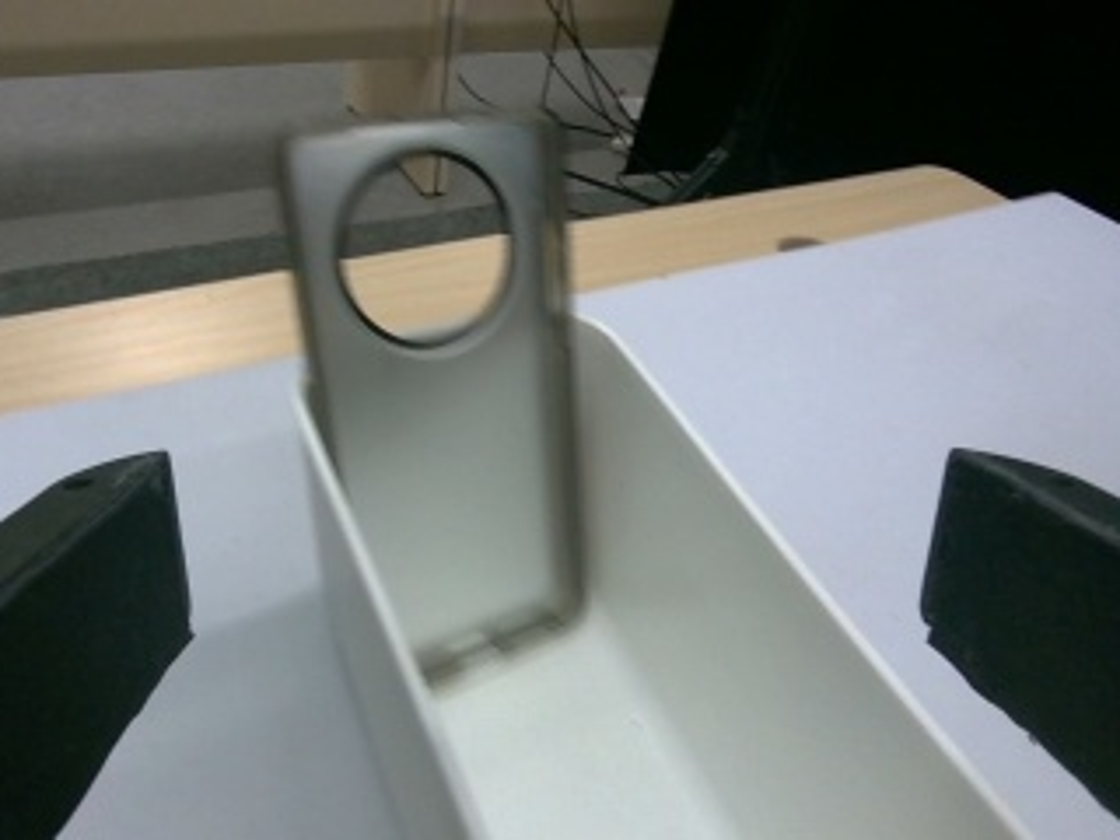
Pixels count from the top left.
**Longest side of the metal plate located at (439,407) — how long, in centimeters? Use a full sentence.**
The longest side of the metal plate located at (439,407) is approximately 16.3cm.

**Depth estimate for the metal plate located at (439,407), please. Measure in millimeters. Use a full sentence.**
Measured from the camera, the metal plate located at (439,407) is 215mm away.

